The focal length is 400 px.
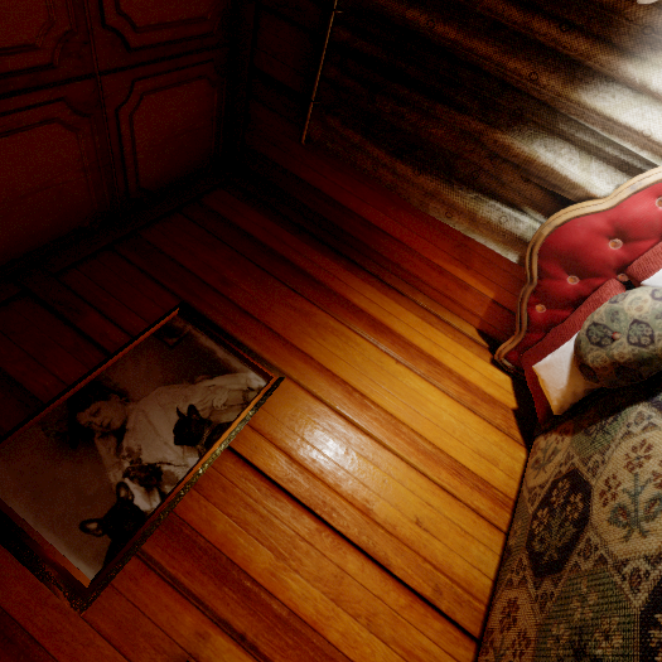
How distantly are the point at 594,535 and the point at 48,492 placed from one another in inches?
69.4

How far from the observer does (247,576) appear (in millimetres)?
1453

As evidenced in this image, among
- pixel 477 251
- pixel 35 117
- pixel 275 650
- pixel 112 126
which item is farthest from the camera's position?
pixel 477 251

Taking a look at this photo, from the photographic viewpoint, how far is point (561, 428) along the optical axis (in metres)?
1.80

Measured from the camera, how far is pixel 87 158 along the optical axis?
1791 millimetres

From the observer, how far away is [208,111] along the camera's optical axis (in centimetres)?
225

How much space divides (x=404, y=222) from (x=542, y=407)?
119cm

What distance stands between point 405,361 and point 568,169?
3.74ft

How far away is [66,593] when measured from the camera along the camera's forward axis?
4.25 ft

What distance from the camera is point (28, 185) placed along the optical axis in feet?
5.39

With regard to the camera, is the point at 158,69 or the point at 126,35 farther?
the point at 158,69

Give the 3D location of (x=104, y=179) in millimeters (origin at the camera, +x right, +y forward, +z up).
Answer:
(-1108, 1938, 743)

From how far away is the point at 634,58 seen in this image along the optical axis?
128 cm

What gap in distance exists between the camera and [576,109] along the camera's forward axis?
1.45 metres

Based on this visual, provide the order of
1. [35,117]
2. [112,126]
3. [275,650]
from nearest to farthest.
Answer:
[275,650] → [35,117] → [112,126]

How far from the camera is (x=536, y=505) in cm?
164

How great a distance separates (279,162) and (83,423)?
177 cm

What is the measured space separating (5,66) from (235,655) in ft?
6.79

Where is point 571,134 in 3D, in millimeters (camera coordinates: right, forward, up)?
(947, 1539, 776)

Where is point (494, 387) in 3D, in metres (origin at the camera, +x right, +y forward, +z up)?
(0.90, 2.24, -0.31)

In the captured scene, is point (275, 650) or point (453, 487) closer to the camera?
point (275, 650)

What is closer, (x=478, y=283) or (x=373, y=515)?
(x=373, y=515)

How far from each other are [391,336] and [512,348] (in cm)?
65
